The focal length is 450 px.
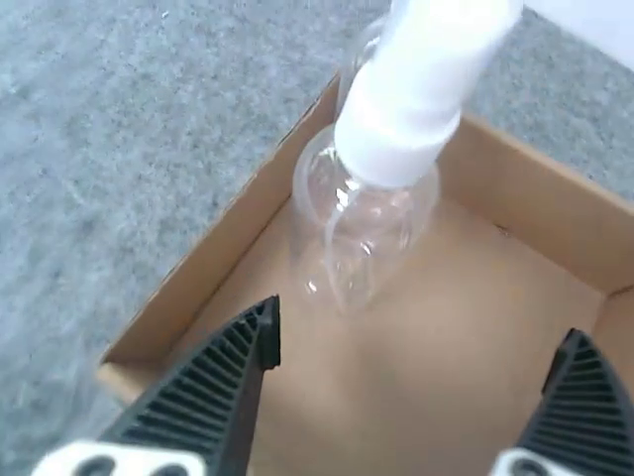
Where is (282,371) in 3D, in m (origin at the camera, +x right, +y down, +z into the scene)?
(-0.021, 0.063, 0.213)

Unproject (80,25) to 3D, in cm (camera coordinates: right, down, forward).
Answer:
(-15.7, -13.6, 28.6)

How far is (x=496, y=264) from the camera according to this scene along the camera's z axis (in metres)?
0.246

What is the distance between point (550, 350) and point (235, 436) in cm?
19.7

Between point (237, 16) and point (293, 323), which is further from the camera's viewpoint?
point (237, 16)

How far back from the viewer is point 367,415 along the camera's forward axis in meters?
0.210

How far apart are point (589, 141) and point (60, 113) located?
12.85 inches

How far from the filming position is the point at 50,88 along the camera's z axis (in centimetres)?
26.0

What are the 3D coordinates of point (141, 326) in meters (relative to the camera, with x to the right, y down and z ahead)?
(-0.073, 0.035, 0.178)

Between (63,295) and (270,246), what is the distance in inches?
3.92

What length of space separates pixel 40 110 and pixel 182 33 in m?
0.101

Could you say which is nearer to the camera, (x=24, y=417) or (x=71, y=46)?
(x=24, y=417)

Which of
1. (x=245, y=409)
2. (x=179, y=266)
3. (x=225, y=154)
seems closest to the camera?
(x=245, y=409)

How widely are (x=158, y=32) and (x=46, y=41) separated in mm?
68

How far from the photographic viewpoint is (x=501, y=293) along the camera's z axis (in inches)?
9.44

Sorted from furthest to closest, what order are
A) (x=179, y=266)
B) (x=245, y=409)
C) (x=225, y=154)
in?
(x=225, y=154) > (x=179, y=266) > (x=245, y=409)

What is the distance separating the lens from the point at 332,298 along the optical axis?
8.97 inches

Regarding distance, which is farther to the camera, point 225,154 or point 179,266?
point 225,154

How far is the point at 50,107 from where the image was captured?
25.4cm

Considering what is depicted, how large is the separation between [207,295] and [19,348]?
0.083m

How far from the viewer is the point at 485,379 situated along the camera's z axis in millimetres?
222

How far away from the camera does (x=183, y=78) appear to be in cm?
27.7

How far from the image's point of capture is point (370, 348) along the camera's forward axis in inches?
8.70
